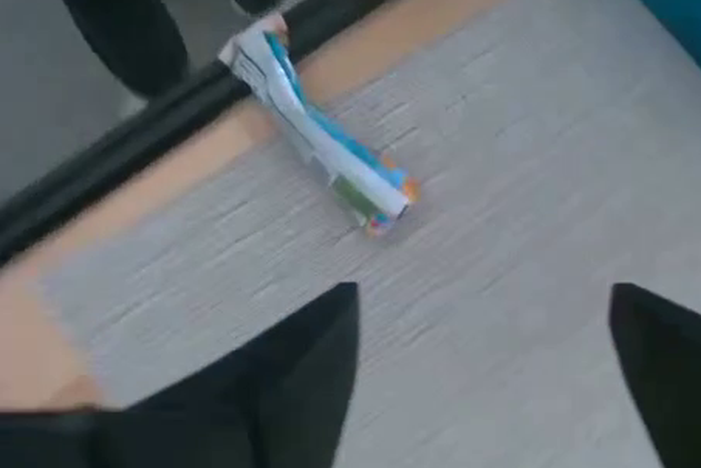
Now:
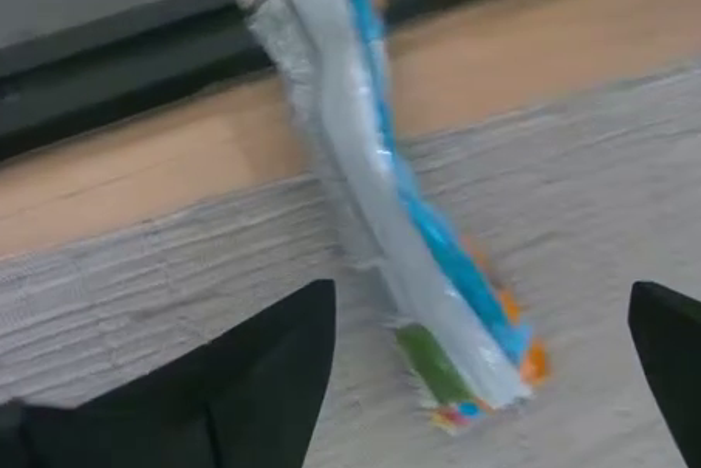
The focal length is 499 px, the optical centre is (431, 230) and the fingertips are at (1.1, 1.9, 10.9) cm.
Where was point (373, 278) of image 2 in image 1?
[314, 164]
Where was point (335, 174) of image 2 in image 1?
[284, 121]
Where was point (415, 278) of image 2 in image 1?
[330, 153]
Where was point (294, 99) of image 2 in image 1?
[260, 96]
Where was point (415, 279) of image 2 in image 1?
[331, 154]
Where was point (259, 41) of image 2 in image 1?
[239, 78]
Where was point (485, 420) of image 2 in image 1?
[394, 224]
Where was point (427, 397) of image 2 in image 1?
[361, 218]
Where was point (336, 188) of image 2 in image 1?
[287, 127]
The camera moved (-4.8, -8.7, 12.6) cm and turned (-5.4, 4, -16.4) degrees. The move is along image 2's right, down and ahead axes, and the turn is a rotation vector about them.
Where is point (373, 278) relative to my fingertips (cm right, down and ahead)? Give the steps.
Same point in image 1: (314, 164)
Lens distortion: small
Without the rotation = (314, 164) rotated by (5.4, -4, 16.4) degrees = (306, 78)
Parallax in y = 78 - 278 = -200 px
Pixels from centre = 78 - 230 = -152 px
Depth = (focal length * move down - pixels from centre * move ahead) / parallax = (499 * (-8.7) - (-152) * 12.6) / (-200) = (-4341.3 - (-1915.2)) / (-200) = -2426.1 / (-200) = 12.1 cm
Right of the camera = (x - centre x) * depth / focal length = (373 - 431) * 12.1 / 499 = -1.4 cm
Down from the camera = (y - centre y) * depth / focal length = (278 - 230) * 12.1 / 499 = 1.2 cm
Offset = (right, down, depth) - fingertips = (-1.4, 1.2, 12.1) - (1.1, 1.9, 10.9) = (-2.5, -0.7, 1.2) cm
Between the fingers? maybe
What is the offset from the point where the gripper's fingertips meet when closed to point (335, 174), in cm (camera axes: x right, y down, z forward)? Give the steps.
Same point in image 1: (284, 121)
Lens distortion: small
Without the rotation = (284, 121) rotated by (5.4, -4, 16.4) degrees = (287, 24)
Parallax in y = 24 - 174 = -150 px
Pixels from centre = 24 - 230 = -206 px
Depth = (focal length * move down - pixels from centre * move ahead) / parallax = (499 * (-8.7) - (-206) * 12.6) / (-150) = (-4341.3 - (-2595.6)) / (-150) = -1745.7 / (-150) = 11.6 cm
Right of the camera = (x - centre x) * depth / focal length = (335 - 431) * 11.6 / 499 = -2.2 cm
Down from the camera = (y - centre y) * depth / focal length = (174 - 230) * 11.6 / 499 = -1.3 cm
Offset = (right, down, depth) - fingertips = (-2.2, -1.3, 11.6) - (1.1, 1.9, 10.9) = (-3.3, -3.2, 0.7) cm
Between the fingers? no
